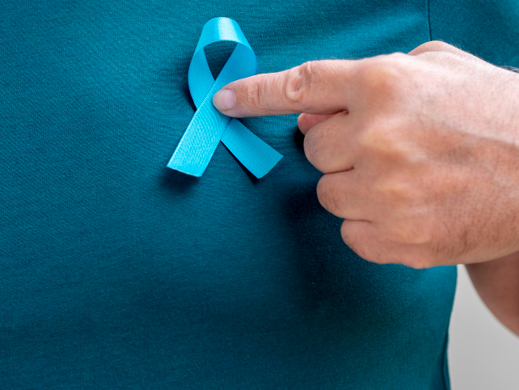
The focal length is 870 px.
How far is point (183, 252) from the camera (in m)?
0.35
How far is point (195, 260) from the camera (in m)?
0.35
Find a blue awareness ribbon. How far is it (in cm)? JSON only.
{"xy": [212, 117], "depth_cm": 35.6}
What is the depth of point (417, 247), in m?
0.33
